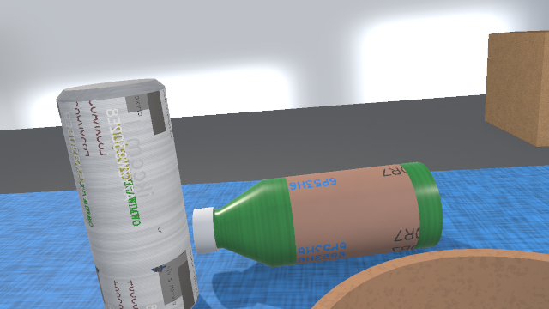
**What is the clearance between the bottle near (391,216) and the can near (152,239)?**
0.7 cm

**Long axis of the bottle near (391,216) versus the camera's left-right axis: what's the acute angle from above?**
5°

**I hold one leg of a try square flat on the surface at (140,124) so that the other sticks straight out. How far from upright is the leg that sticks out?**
90°

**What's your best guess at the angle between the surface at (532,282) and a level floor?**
87°

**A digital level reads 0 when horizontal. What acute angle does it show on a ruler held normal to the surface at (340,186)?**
60°

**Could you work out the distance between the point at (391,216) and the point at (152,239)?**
14.2 cm

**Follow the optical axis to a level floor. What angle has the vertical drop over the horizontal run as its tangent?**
15°

